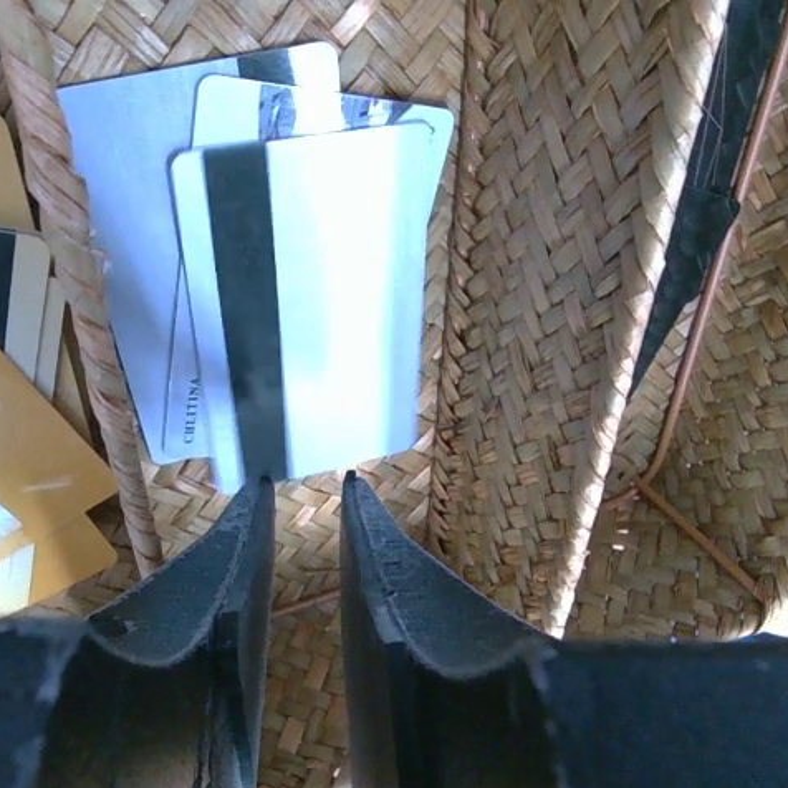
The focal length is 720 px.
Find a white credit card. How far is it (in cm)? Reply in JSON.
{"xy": [303, 230], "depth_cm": 14.9}
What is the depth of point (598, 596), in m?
0.22
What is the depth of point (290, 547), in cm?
20.6
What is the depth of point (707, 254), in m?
0.19
